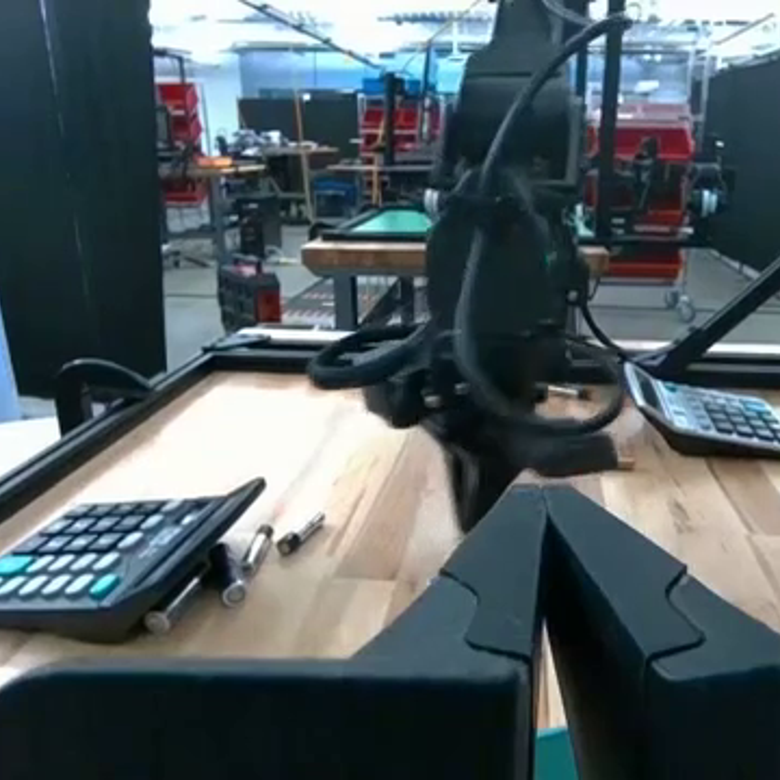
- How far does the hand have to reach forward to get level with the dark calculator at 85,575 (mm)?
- Roughly 217 millimeters ahead of the tips.
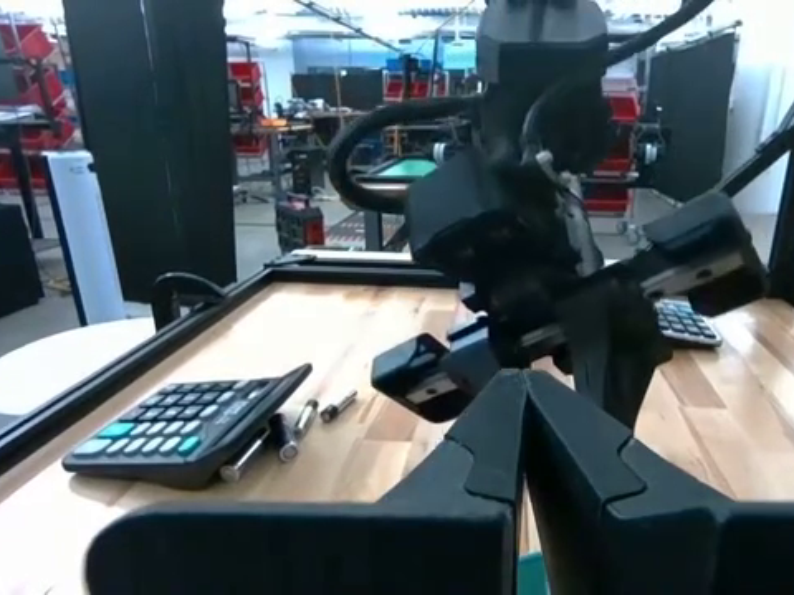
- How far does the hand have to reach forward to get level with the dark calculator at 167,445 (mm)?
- Roughly 211 millimeters ahead of the tips.
